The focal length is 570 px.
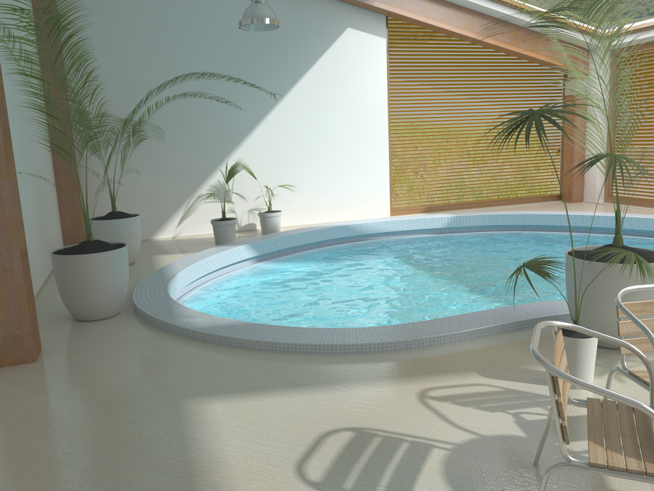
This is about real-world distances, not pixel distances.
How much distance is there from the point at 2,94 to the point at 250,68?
5.92 m

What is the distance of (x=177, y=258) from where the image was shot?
25.8 ft

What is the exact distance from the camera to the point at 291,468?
8.90 ft

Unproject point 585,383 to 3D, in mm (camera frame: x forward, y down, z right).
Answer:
(1949, 476, 891)

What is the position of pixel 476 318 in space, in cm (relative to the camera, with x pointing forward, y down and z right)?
(454, 58, 120)

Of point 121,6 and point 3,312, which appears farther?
point 121,6

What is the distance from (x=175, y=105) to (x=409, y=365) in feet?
22.7

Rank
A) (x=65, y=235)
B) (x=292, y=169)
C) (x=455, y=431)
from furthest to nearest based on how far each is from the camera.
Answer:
(x=292, y=169), (x=65, y=235), (x=455, y=431)

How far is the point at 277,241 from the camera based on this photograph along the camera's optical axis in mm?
8763

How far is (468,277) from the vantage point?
23.5ft

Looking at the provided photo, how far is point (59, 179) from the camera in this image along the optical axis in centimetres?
859

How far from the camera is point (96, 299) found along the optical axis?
199 inches

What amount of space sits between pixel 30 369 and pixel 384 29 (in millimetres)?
8389

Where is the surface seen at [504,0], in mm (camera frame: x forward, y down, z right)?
(10025, -4324, 3137)

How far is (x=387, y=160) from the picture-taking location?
10639 mm

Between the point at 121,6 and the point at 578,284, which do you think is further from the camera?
the point at 121,6

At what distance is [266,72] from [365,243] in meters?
3.37

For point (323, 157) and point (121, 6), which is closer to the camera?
point (121, 6)

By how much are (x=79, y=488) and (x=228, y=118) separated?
7690mm

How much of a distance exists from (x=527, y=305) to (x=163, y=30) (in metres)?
7.19

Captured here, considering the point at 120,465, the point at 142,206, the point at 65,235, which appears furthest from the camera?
the point at 142,206

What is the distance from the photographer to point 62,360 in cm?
425

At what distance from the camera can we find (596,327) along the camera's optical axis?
3.95 metres
